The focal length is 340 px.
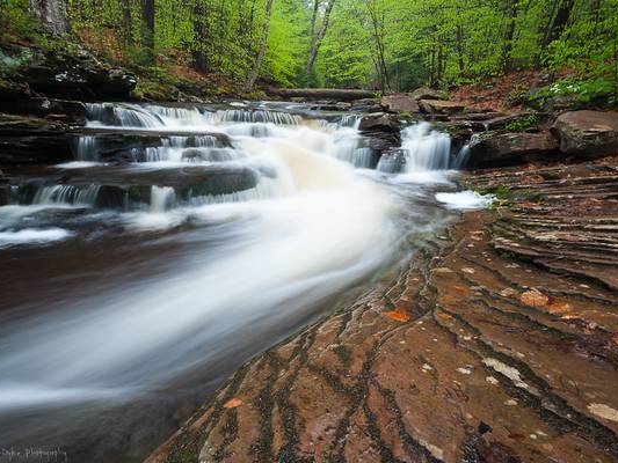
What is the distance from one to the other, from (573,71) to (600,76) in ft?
11.5

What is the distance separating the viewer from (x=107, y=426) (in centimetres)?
180

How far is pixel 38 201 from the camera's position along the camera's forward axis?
535 centimetres

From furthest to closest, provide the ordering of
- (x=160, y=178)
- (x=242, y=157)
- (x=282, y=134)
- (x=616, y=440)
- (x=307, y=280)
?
1. (x=282, y=134)
2. (x=242, y=157)
3. (x=160, y=178)
4. (x=307, y=280)
5. (x=616, y=440)

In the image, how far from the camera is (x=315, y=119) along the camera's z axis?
11.4 metres

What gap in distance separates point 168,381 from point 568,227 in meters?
3.83

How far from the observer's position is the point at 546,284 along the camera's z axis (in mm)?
2421

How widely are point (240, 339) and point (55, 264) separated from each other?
2.65m

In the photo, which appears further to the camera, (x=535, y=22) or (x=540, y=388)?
(x=535, y=22)

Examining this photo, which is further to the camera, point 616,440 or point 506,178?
point 506,178

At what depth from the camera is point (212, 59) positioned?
17.6 m

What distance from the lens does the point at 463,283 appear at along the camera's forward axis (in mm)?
2578

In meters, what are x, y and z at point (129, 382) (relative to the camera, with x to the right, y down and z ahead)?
(-1.18, 0.99, 2.23)

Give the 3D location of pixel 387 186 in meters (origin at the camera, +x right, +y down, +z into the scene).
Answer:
(1.77, -1.01, 7.75)

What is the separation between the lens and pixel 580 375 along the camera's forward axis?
1435 millimetres

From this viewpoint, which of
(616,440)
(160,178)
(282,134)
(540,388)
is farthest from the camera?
(282,134)

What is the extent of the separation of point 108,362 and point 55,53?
9363mm

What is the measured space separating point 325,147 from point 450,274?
759 centimetres

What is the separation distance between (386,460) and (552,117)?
32.1 feet

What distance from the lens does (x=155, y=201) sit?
5.54m

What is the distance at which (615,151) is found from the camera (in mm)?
6492

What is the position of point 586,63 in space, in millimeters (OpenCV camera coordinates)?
(6759, -4123, 8484)

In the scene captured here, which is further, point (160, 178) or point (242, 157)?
point (242, 157)
